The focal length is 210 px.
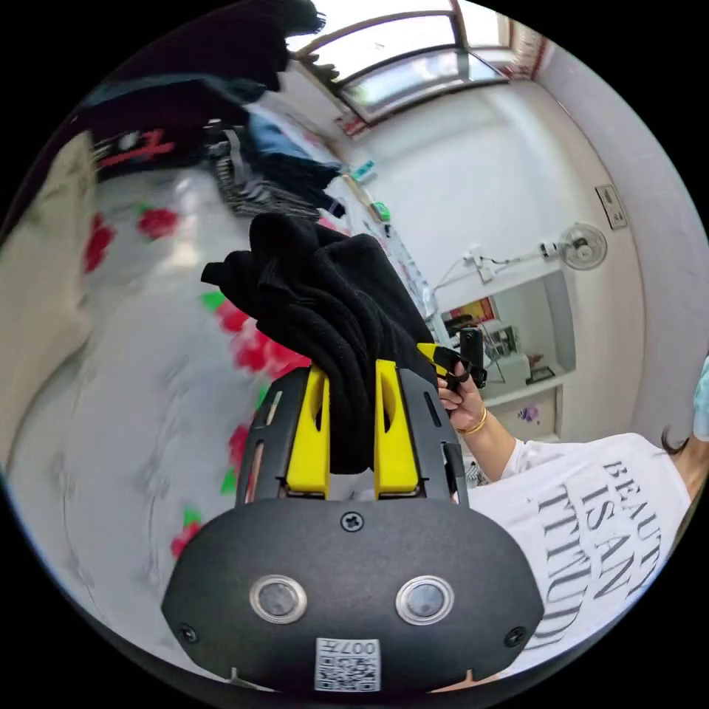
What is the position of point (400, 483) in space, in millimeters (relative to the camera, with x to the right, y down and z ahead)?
(15, 42, 63)

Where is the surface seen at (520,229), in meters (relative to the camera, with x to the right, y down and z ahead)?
(1.459, -1.172, 1.283)

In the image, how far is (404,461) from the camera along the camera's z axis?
0.070 meters

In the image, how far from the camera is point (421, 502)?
0.051m

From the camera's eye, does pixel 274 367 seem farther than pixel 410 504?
Yes

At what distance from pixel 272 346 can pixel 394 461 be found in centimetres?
32.6

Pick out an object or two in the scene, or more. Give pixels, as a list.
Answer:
- black long sleeve (324, 310)

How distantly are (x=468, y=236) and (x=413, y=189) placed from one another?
2.225ft

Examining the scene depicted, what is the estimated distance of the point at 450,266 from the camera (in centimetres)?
170.6

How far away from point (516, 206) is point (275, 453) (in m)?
2.321

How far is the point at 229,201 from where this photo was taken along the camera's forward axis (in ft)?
1.142

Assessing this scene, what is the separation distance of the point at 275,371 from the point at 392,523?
0.332 m

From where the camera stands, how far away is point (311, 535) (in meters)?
0.043

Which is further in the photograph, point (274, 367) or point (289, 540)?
point (274, 367)

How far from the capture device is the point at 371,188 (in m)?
1.623

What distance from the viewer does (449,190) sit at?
139.2cm

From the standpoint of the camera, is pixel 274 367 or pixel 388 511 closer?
pixel 388 511

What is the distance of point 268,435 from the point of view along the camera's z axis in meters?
0.075
